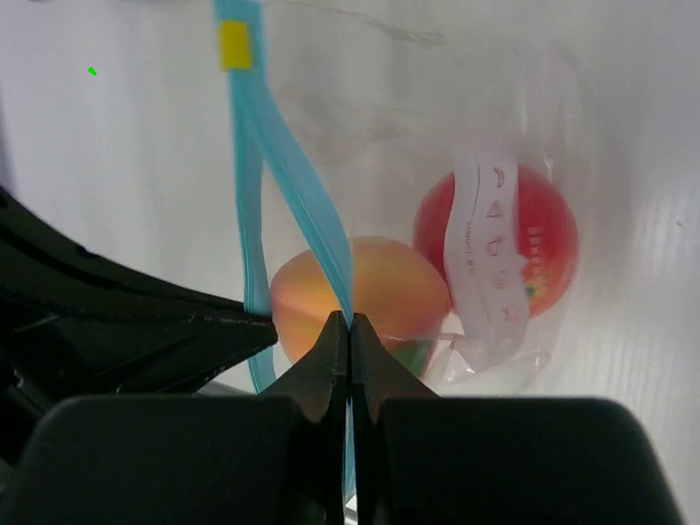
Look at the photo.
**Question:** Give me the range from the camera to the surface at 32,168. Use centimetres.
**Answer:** Roughly 50.5 cm.

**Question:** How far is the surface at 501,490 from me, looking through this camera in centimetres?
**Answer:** The camera is 3.0 cm from the surface at 501,490.

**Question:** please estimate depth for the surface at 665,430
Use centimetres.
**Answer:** Around 22.8 cm.

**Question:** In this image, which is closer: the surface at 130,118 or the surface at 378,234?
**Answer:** I'd say the surface at 378,234.

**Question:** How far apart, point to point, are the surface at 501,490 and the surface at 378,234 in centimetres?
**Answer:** approx 26.2 cm

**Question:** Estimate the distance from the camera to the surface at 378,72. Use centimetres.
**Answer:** About 26.6 cm from the camera.

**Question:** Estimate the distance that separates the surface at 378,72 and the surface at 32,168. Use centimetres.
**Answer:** Approximately 46.6 cm.

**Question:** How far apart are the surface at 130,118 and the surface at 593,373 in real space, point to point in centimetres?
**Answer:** Roughly 42.6 cm.

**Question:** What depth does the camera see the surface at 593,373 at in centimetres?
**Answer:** Approximately 24.0 cm.

